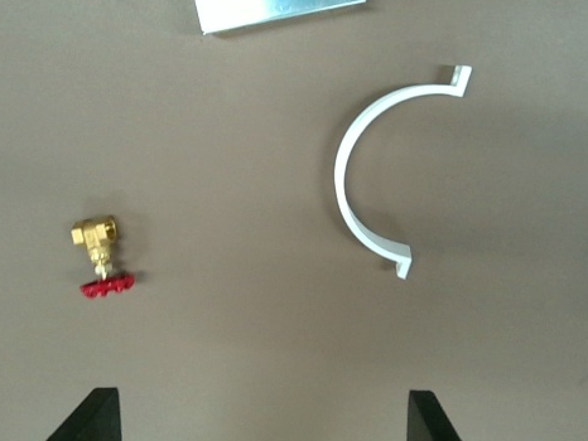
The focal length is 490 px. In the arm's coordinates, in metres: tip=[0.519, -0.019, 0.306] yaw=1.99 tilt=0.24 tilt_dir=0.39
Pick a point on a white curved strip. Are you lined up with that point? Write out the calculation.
White curved strip: at (393, 251)
Spot straight below the gripper: (284, 187)
Offset right in the picture: about 0.102 m
Offset up in the picture: about -0.060 m
Picture right, in the arm's axes = (cos(yaw), sin(yaw)) = (cos(1.99), sin(1.99)) = (-0.407, 0.913)
Picture up, in the arm's axes = (-sin(yaw), cos(yaw)) = (-0.913, -0.407)
Move = offset right * picture right + offset up * picture up = 0.102 * (-0.407, 0.913) + (-0.060) * (-0.913, -0.407) = (0.013, 0.118) m
Target = tip + move = (0.519, -0.019) + (0.013, 0.118) = (0.532, 0.099) m
Length of the move = sqrt(0.013^2 + 0.118^2) = 0.119 m
Lined up (within 0.02 m)? 0.119 >= 0.02, so no
